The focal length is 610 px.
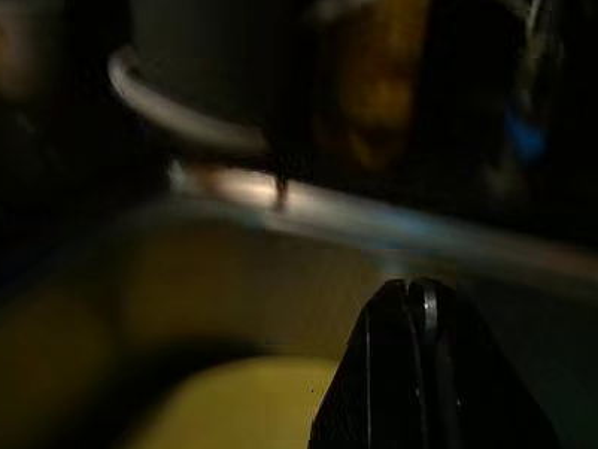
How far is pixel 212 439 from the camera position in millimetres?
419

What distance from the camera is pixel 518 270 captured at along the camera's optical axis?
1.271ft

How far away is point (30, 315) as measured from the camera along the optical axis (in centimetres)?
35.0

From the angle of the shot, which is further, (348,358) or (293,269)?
(293,269)

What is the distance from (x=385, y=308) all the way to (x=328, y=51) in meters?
0.384

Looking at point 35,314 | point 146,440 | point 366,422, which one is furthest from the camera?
point 146,440

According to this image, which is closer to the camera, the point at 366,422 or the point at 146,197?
the point at 366,422

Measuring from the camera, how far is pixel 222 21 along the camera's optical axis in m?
0.397

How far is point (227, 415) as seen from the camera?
17.13 inches

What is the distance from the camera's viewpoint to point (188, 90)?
1.376 ft

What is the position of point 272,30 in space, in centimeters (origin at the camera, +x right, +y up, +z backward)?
(-1.8, 13.3, -41.6)

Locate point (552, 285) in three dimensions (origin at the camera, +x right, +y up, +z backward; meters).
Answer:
(0.165, -0.040, -0.379)

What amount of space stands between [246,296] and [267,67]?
16.5 cm

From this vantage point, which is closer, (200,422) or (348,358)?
(348,358)

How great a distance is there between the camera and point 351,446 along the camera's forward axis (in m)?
0.069

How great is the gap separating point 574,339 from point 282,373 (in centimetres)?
21.2

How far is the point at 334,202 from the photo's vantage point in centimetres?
43.0

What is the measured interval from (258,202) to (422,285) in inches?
13.73

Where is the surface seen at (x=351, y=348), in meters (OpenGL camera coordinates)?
(0.008, -0.018, -0.086)

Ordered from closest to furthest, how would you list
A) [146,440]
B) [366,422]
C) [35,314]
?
[366,422], [35,314], [146,440]

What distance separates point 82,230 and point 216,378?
0.150 meters

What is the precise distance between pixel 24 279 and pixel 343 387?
31.0 cm

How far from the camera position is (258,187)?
1.456 ft
